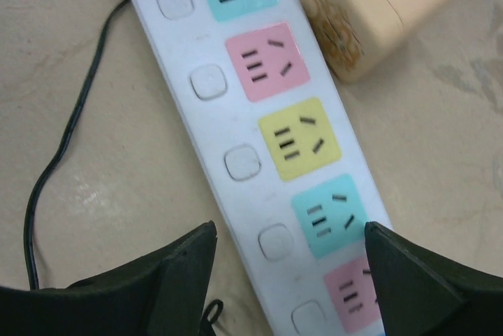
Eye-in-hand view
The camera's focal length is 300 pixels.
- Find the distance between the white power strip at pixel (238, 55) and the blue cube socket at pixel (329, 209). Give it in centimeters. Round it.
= 9
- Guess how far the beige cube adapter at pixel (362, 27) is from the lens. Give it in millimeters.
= 134
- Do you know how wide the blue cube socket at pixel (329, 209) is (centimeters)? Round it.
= 3
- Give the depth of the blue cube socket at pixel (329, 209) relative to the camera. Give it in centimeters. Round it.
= 15
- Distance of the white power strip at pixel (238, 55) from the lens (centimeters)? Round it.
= 15
